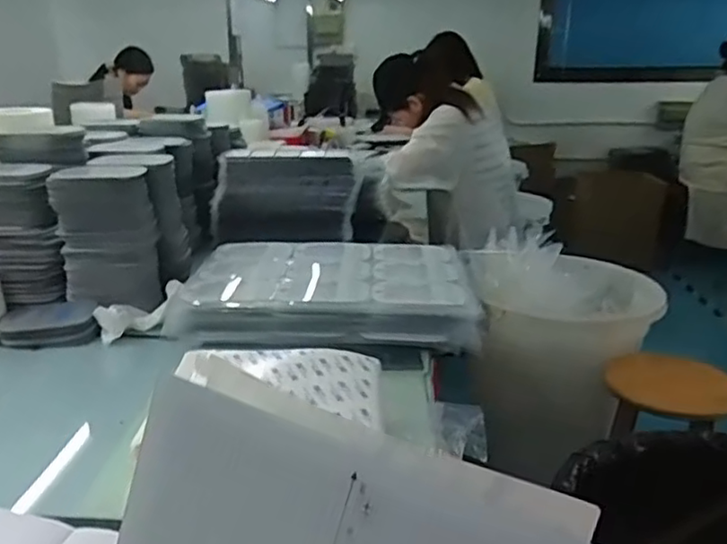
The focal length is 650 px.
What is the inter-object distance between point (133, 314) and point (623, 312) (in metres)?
1.446

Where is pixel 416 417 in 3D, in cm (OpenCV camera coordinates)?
(5.5, 15.5, 69.1)

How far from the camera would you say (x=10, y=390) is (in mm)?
867

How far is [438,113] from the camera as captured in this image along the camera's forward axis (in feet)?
7.212

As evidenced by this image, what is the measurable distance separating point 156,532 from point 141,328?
0.707m

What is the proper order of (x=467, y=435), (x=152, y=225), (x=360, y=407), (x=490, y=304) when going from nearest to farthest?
1. (x=360, y=407)
2. (x=467, y=435)
3. (x=152, y=225)
4. (x=490, y=304)

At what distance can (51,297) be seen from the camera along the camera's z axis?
38.82 inches

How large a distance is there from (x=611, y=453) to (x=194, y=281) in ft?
2.357

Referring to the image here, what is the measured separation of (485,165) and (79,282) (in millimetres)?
1565

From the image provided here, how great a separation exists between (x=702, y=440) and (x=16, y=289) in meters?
1.118

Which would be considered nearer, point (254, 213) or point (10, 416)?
point (10, 416)

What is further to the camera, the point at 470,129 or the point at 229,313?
the point at 470,129

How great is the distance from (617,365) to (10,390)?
52.80 inches

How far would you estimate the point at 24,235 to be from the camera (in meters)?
0.964

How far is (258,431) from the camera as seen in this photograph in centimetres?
25.5

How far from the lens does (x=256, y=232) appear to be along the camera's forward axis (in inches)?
53.82

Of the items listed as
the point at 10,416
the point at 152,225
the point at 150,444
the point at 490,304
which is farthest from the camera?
the point at 490,304

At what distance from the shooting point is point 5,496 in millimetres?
844

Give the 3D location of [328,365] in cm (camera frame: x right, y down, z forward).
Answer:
(-3.7, 10.0, 68.9)

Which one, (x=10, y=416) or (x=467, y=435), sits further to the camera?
(x=10, y=416)

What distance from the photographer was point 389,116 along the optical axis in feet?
7.622

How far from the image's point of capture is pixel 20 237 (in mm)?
963

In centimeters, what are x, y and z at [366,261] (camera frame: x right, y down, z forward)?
(0.4, -1.7, 106.6)
